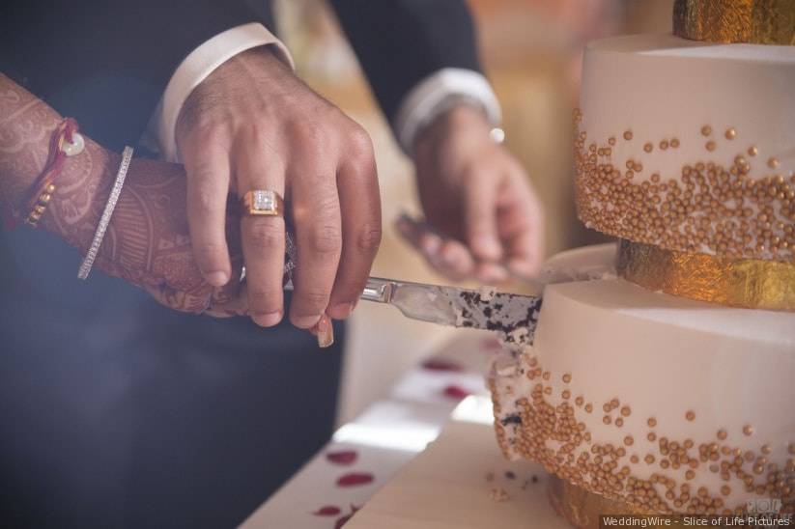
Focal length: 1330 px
In the actual world, the cake knife at (449, 302) is how far from the silver bangle at (106, 214)? (in m)
0.22

distance camera the cake knife at (449, 302)
(in m)
0.83

Find the distance between the silver bangle and the camera. (in m)
0.74

How far off is point (409, 441) from whoever took this picture? (in m)
1.00

Point (100, 176) closer than point (472, 228)? Yes or no?
Yes.

How much distance lies between point (472, 228) and point (446, 372), point to point? (in m)
0.13

What's the 3D distance point (409, 441) to point (100, 176)? (in m)
0.36

Point (446, 372) — depth? (in m)
1.18

